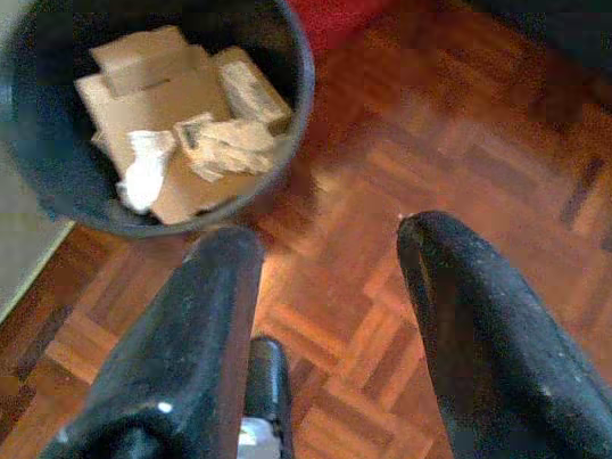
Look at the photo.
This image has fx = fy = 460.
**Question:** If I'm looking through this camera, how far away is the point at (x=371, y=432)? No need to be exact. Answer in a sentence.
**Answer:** The range from the camera to the point at (x=371, y=432) is 25 inches.

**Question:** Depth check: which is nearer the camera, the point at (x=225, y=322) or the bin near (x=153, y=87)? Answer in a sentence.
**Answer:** Of the point at (x=225, y=322) and the bin near (x=153, y=87), the camera is closer to the point at (x=225, y=322).

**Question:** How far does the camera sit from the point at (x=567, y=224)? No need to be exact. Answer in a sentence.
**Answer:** Measured from the camera, the point at (x=567, y=224) is 26 inches away.

